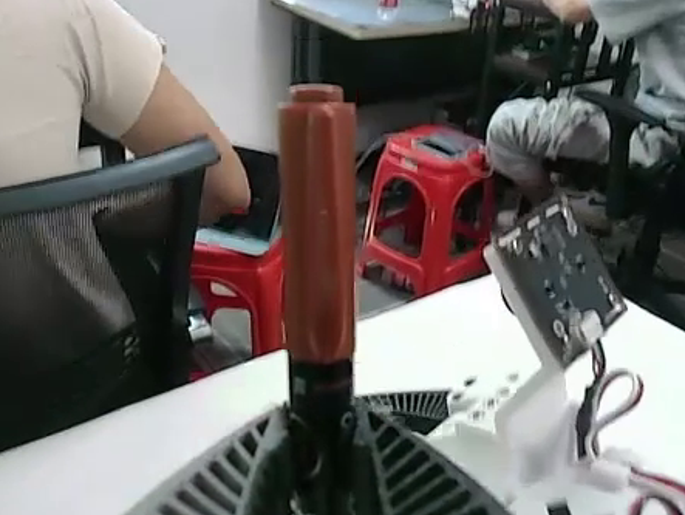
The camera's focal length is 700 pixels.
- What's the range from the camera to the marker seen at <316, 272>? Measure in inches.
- ~4.5 in
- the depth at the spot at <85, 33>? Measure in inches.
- ~28.2 in
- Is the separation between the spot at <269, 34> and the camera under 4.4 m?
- yep
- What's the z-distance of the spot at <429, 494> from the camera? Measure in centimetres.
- ~10.2 cm
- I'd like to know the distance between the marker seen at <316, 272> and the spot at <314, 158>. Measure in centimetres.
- ~1.9 cm
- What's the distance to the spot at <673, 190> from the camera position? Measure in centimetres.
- ~174.7 cm
